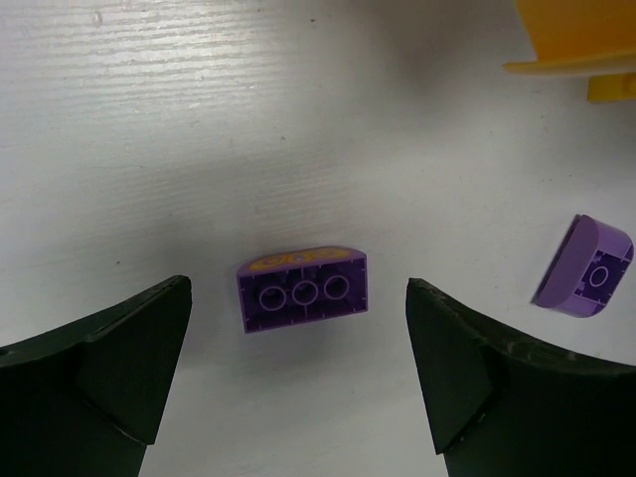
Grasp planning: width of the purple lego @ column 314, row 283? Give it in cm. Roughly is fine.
Probably around 4 cm.
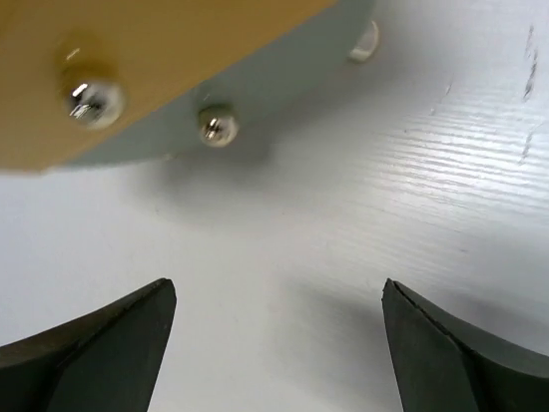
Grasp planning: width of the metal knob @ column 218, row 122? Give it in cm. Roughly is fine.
Probably around 2 cm.
